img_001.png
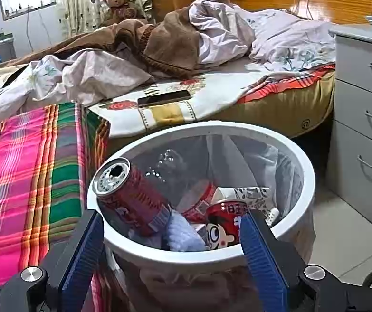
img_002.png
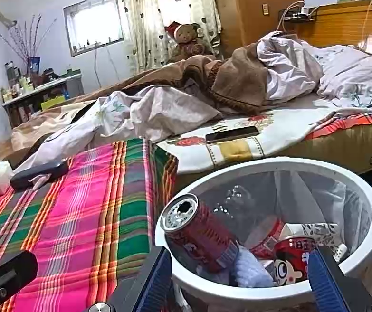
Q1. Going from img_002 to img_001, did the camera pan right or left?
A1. Right.

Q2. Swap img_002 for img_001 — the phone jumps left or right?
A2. Left.

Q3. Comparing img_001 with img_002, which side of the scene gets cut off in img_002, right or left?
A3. Right.

